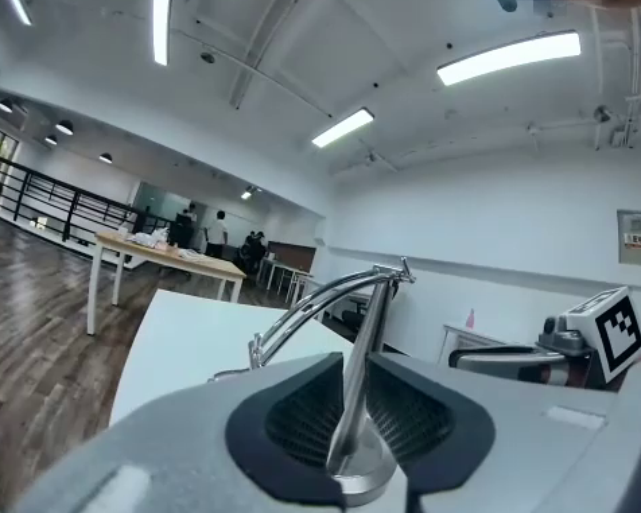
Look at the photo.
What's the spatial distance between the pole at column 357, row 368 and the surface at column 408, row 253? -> Somewhere around 2.88 m.
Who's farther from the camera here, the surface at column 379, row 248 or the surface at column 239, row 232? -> The surface at column 239, row 232 sits farther back.
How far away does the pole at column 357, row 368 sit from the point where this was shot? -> I'd say 0.18 m.
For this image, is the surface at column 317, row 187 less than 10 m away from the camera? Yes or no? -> Yes.
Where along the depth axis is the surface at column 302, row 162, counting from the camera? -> About 4.09 m.
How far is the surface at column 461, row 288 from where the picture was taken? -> Its depth is about 2.08 m.
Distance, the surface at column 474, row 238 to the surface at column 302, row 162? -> The distance is about 3.56 m.
